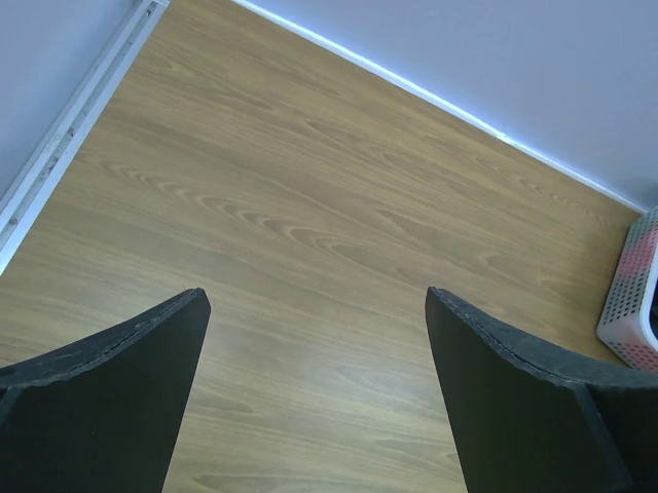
Q: Estimate the camera's range to the point at (239, 325). [cm]
A: Depth: 45.0 centimeters.
Q: Need depth of the point at (154, 17) from the camera. [cm]
A: The depth is 53.5 centimeters.
Q: Tell me the distance between the point at (590, 63) and the point at (190, 35). [cm]
A: 55.7 centimeters or so.
Q: Say how far the point at (223, 235) is from the point at (90, 355). [cm]
A: I'd say 39.9 centimeters.
Q: How far into the scene is the point at (223, 235), counting from the camera in cm?
A: That's 47.4 centimeters.
Q: Estimate how far from the lens the point at (90, 355) is. [cm]
A: The camera is 8.5 centimeters from the point at (90, 355).
